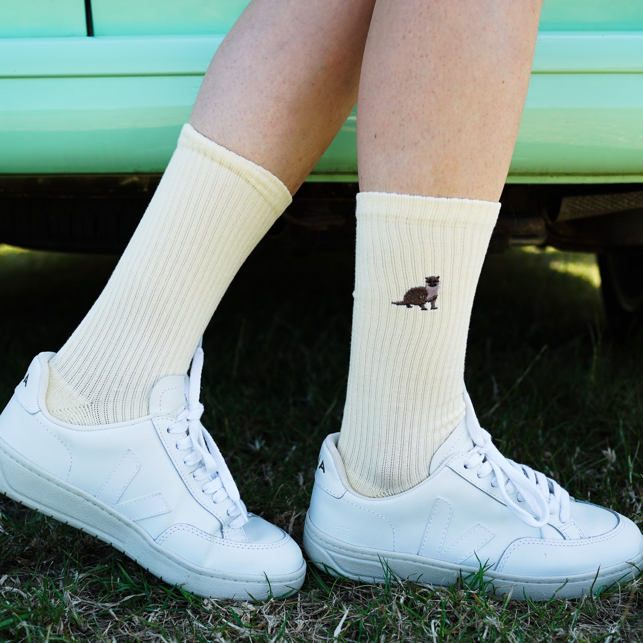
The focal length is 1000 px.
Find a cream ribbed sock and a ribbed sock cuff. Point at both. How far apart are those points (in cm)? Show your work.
Cream ribbed sock: pixel (408, 336), depth ~ 79.1 cm
Ribbed sock cuff: pixel (426, 210), depth ~ 76.4 cm
Difference in the image plane ~ 9.7 cm
Depth difference = 79.1 - 76.4 = 2.7 cm
Total distance = sqrt(difference in the image plane**2 + depth difference**2) = sqrt(9.7**2 + 2.7**2) = 10.1 cm
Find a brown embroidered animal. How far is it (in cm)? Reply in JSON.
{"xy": [422, 295], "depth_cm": 78.4}
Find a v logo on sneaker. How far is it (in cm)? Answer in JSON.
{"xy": [122, 484], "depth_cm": 81.7}
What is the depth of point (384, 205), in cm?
77.4
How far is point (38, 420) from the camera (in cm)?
81.4
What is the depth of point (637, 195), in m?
1.047
